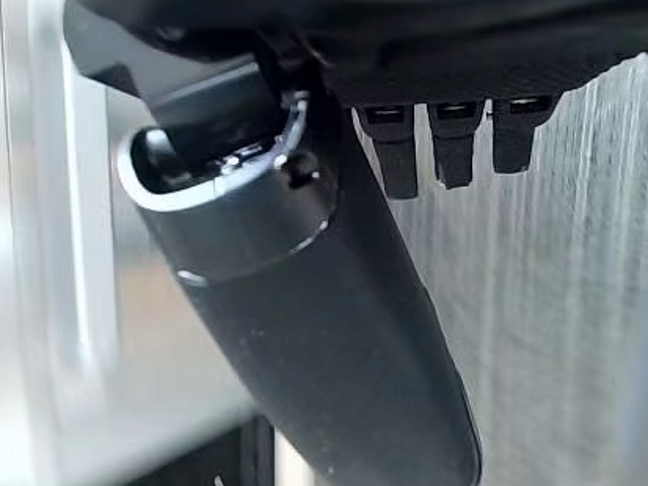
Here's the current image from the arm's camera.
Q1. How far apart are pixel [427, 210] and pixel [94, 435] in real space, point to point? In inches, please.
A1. 19.8 inches.

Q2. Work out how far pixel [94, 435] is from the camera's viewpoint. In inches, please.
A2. 11.5 inches.

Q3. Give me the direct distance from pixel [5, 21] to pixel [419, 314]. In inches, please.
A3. 9.0 inches.

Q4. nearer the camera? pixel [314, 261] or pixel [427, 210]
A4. Pixel [314, 261].

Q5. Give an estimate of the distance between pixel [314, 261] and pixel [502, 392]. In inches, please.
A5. 25.7 inches.

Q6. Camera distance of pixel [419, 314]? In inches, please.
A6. 3.4 inches.

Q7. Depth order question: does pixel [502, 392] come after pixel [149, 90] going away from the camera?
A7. Yes.

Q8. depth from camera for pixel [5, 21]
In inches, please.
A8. 8.6 inches.

